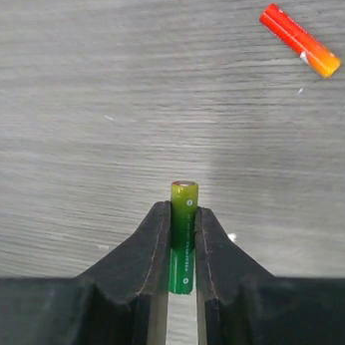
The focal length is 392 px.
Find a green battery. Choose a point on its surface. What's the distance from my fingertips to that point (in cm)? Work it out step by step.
Where the fingertips would meet: pixel (182, 216), depth ≈ 14.9 cm
Green battery: pixel (184, 209), depth ≈ 14.0 cm
Ahead = object depth − fingertip depth = 14.0 − 14.9 = -0.9 cm
Right of the fingertips ≈ 0.1 cm
Down from the fingertips ≈ -0.4 cm
Distance = √(ahead² + right² + down²) = √((-0.9)² + 0.1² + (-0.4)²) = 1.0 cm
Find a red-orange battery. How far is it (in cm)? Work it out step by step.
Position in the image: (300, 41)
Edge pixels: (265, 10), (334, 71)
Span in the image = √((334 − 265)² + (71 − 10)²) = 92 px
Physical span ≈ 4.2 cm
Distance from the camera = focal length × physical span / span in the image = 392 × 4.2 / 92 = 17.9 cm
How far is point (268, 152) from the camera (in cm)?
19.5
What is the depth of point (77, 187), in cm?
23.8
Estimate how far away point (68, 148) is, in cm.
23.6
